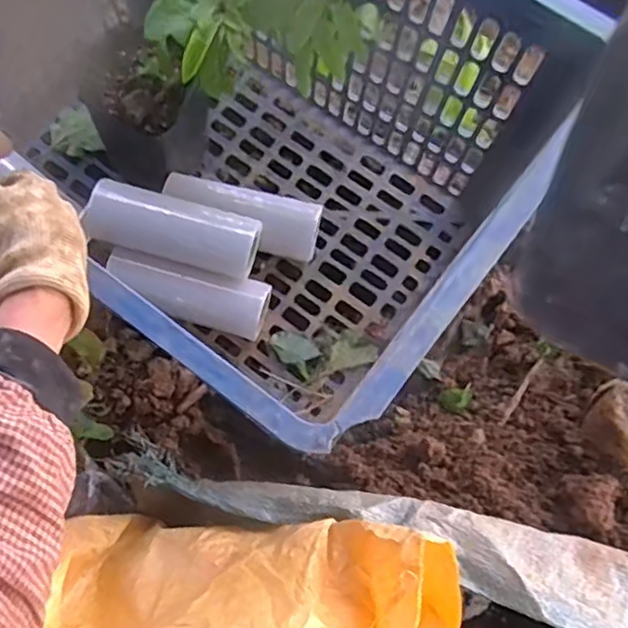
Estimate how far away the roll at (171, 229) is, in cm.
59.6
